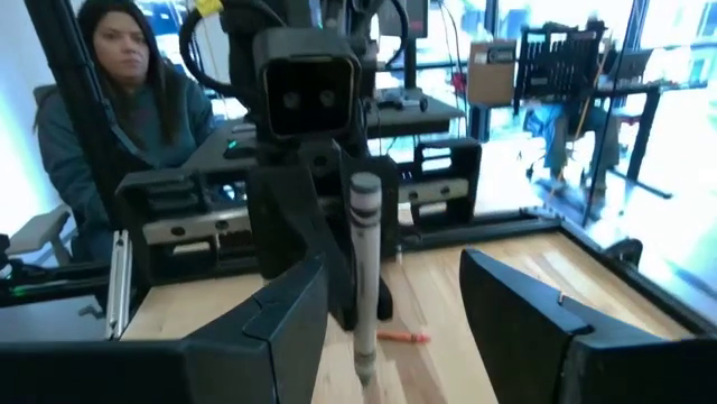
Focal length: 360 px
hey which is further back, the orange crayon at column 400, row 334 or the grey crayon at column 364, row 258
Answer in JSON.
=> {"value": "orange crayon"}
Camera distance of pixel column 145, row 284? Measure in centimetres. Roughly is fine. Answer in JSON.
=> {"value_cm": 57}
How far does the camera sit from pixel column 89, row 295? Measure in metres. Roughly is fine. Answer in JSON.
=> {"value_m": 0.60}
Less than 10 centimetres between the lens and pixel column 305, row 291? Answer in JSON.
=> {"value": true}
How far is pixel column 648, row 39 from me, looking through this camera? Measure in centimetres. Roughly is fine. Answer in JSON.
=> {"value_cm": 376}
